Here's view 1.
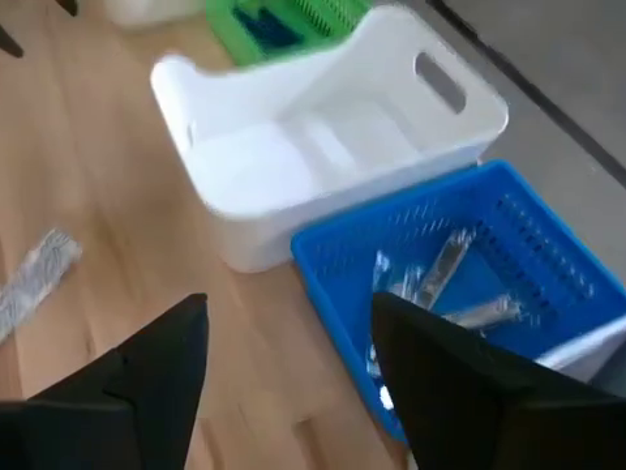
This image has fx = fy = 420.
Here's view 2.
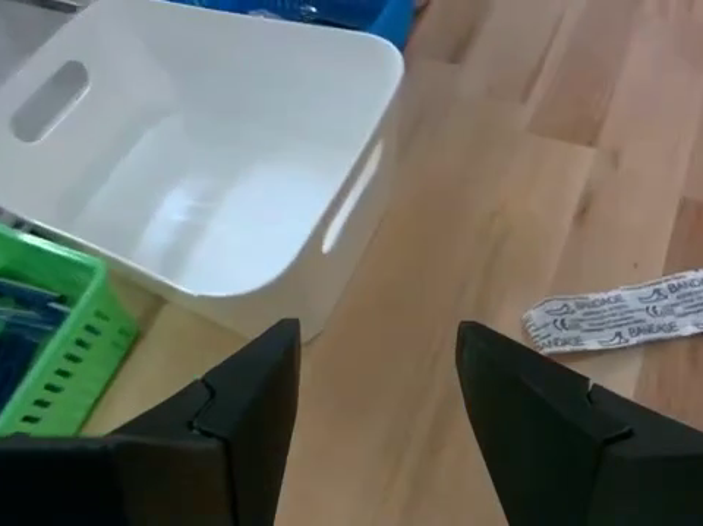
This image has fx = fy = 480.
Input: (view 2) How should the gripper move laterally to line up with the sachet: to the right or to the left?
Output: right
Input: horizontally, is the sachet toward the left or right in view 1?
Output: left
